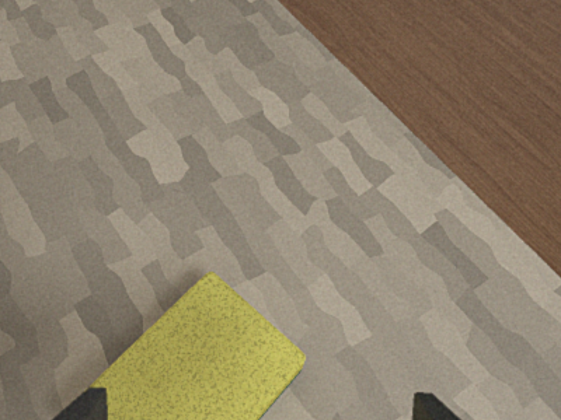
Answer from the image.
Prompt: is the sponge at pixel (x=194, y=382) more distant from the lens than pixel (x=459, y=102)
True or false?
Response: False.

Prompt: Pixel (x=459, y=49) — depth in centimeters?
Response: 150.5 cm.

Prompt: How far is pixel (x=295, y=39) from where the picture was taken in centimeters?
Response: 40.0 cm.

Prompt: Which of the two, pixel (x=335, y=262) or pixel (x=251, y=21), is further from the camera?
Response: Pixel (x=251, y=21).

